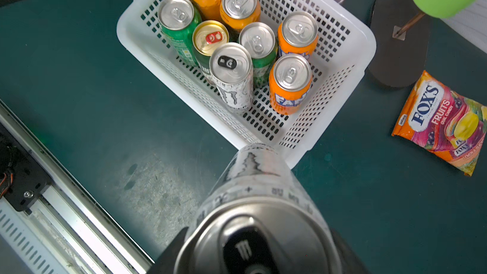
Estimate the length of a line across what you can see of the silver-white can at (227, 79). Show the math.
True size ≈ 5.1 cm
Edge pixels: (214, 83), (252, 73)
Size in the image = √((252 − 214)² + (83 − 73)²) = 39 px
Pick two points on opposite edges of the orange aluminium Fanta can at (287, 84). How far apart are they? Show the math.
True size ≈ 5.9 cm
Edge pixels: (269, 84), (310, 84)
Size in the image = 310 − 269 = 41 px
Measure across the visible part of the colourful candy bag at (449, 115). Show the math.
True size ≈ 11.2 cm
Edge pixels: (431, 152), (460, 95)
Size in the image = √((460 − 431)² + (152 − 95)²) = 64 px
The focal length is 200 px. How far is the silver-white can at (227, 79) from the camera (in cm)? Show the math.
Distance from the camera = focal length × true size ÷ size in the image = 200 × 5.1 ÷ 39 = 26.2 cm
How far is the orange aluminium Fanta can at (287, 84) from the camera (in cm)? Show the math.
Distance from the camera = focal length × true size ÷ size in the image = 200 × 5.9 ÷ 41 = 28.8 cm
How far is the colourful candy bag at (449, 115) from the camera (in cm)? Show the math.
Distance from the camera = focal length × true size ÷ size in the image = 200 × 11.2 ÷ 64 = 35.0 cm
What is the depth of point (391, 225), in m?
0.367
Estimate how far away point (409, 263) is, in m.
0.356
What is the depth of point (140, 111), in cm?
40.9
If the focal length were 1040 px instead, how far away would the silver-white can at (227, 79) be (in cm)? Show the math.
Distance from the camera = focal length × true size ÷ size in the image = 1040 × 5.1 ÷ 39 = 136.0 cm
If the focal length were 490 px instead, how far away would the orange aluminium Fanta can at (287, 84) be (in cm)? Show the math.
Distance from the camera = focal length × true size ÷ size in the image = 490 × 5.9 ÷ 41 = 70.5 cm
